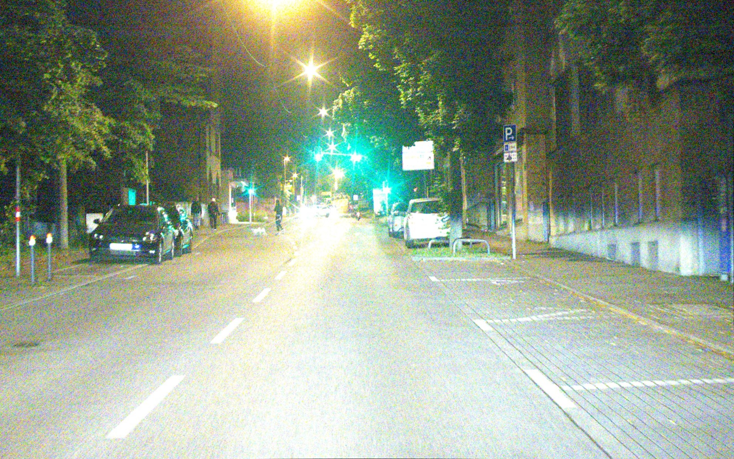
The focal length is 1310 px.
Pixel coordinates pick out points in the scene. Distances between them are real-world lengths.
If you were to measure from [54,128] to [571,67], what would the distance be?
15.5 m

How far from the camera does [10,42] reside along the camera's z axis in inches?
942

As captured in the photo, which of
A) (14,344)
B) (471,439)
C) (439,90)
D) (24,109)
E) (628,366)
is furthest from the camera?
(439,90)

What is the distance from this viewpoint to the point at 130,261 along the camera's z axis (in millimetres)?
30638

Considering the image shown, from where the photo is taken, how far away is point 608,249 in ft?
100

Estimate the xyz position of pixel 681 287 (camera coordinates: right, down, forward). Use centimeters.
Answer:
(492, 97, 2035)

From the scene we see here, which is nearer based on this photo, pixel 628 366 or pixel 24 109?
pixel 628 366

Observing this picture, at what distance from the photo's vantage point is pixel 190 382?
11026mm

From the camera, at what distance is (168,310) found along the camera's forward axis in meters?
18.0

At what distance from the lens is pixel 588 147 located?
33.0 meters

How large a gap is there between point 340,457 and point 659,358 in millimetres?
5292

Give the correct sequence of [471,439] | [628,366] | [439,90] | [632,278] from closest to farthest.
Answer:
1. [471,439]
2. [628,366]
3. [632,278]
4. [439,90]

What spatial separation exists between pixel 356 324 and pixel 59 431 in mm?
7432

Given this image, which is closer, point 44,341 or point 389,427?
point 389,427

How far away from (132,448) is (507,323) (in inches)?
341

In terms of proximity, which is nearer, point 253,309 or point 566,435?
point 566,435

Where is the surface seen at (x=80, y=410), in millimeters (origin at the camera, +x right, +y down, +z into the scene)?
(-2056, 1336, 9478)

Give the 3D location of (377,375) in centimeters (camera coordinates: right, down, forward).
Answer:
(11, 129, 1132)

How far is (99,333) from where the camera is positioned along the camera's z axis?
48.9 ft

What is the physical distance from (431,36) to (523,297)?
1416cm

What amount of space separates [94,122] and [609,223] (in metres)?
12.4

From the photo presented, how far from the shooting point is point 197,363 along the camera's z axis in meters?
12.1

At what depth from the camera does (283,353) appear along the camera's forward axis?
1294 cm
